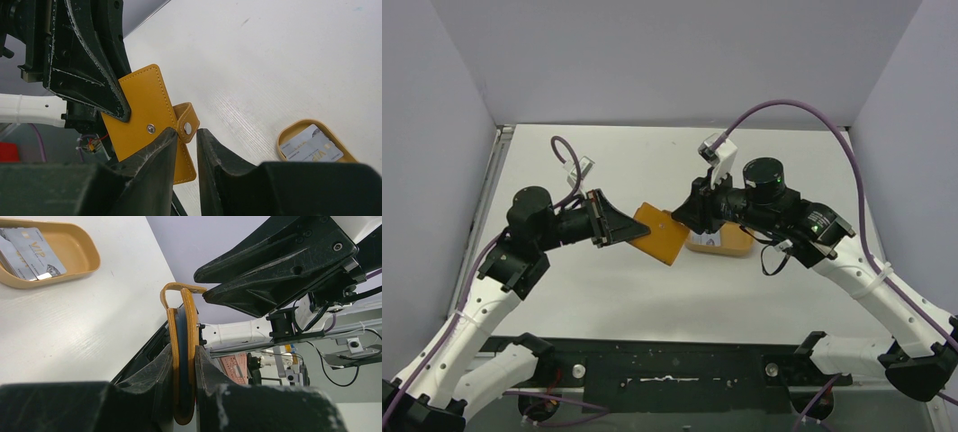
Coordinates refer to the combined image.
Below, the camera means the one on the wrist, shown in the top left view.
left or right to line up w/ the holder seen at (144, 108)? left
